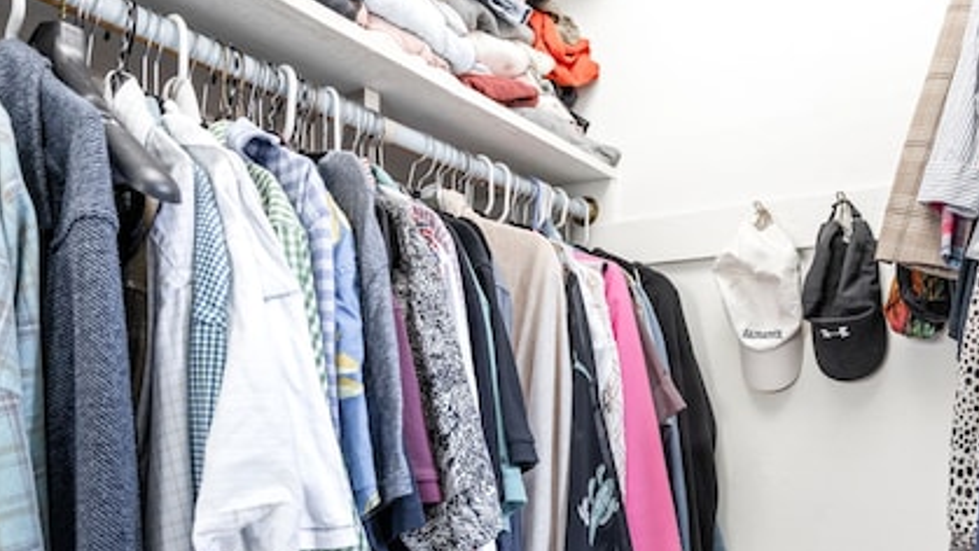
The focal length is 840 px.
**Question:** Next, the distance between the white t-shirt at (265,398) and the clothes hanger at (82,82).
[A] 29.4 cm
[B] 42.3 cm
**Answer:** [B] 42.3 cm

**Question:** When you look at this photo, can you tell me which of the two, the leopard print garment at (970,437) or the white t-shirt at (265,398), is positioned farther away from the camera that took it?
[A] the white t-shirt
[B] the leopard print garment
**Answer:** [B] the leopard print garment

